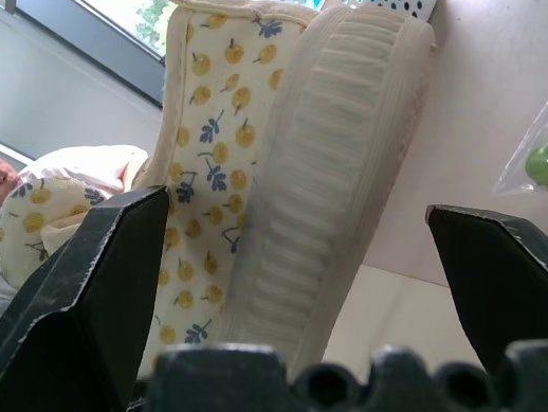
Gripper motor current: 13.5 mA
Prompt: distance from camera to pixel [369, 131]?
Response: 9.2 cm

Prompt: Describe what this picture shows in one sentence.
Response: Between two black gripper fingers, a cream fabric item printed with yellow fruit and blue leaves and edged with a pale ribbed sole is seen up close, with a light surface and a window behind it.

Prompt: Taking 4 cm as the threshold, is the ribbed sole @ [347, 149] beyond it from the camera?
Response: Yep

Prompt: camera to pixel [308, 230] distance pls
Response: 9.5 cm

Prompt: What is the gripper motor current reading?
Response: It reads 13.5 mA.

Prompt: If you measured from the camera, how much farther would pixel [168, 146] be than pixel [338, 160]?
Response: 3.1 cm

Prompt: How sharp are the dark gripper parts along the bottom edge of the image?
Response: They are blurry and out of focus.

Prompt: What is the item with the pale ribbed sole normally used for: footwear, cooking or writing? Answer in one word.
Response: Footwear

